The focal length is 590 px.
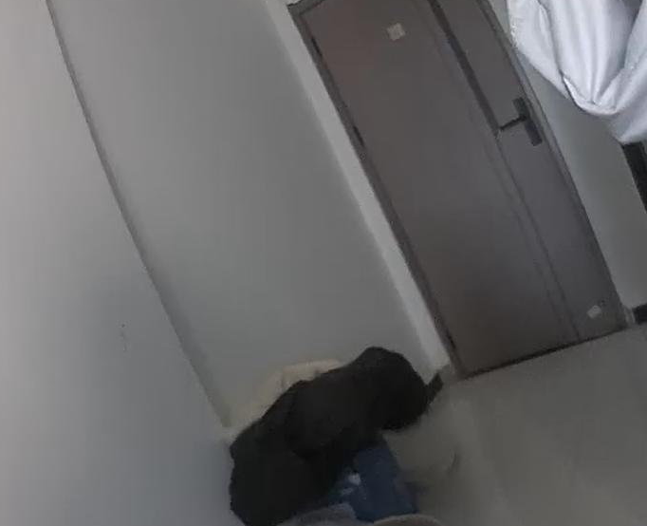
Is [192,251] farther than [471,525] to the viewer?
Yes

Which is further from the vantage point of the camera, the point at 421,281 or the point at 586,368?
the point at 421,281

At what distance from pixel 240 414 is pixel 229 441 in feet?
0.275

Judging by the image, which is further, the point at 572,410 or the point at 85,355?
the point at 572,410

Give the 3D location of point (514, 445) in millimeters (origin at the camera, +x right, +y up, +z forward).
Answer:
(605, -575, 1725)

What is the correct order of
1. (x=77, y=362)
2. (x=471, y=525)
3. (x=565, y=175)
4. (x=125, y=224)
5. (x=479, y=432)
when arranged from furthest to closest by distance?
(x=565, y=175), (x=479, y=432), (x=125, y=224), (x=471, y=525), (x=77, y=362)

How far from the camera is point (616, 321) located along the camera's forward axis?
2341 millimetres

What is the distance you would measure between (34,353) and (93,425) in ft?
0.672

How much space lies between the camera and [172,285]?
1.573 m

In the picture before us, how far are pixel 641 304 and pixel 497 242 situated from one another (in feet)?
2.306

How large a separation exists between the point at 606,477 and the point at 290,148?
5.691ft

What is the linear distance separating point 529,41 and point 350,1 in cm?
237.3

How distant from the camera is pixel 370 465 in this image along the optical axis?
1.449 meters

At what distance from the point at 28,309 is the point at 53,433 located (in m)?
0.272

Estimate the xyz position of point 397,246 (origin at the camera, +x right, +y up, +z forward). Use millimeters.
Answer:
(341, 79, 2730)

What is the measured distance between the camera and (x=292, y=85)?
104.09 inches

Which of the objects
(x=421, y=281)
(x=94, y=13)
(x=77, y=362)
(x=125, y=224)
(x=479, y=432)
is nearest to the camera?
(x=77, y=362)

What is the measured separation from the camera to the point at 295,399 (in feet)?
4.417

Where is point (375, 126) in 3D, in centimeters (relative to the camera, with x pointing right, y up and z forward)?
(22.6, 64.4, 270.1)

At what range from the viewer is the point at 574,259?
2.389 m

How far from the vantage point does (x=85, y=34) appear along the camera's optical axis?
5.356ft

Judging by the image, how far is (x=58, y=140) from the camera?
4.594ft

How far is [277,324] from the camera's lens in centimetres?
189.4
